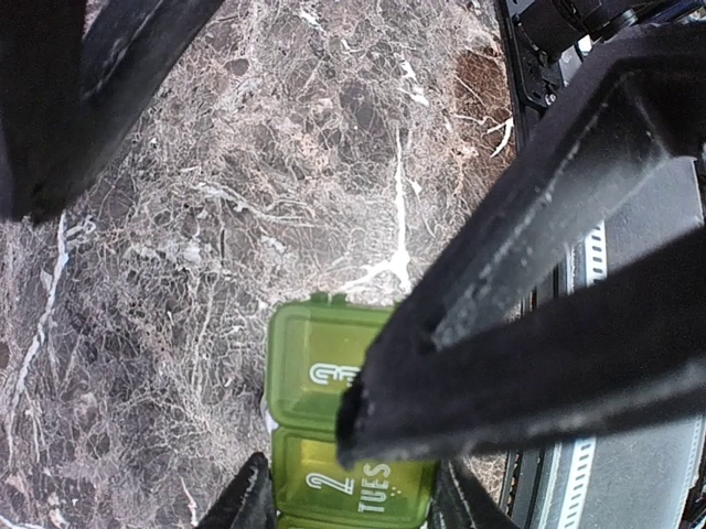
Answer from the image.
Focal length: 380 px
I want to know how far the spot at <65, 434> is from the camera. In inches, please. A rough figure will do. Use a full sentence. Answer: Judging by eye, the spot at <65, 434> is 7 inches from the camera.
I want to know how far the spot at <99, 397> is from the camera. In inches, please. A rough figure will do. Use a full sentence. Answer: Judging by eye, the spot at <99, 397> is 7 inches from the camera.
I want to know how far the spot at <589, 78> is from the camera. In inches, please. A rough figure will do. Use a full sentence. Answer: Judging by eye, the spot at <589, 78> is 2 inches from the camera.
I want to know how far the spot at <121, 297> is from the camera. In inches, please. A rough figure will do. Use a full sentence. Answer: Judging by eye, the spot at <121, 297> is 8 inches from the camera.
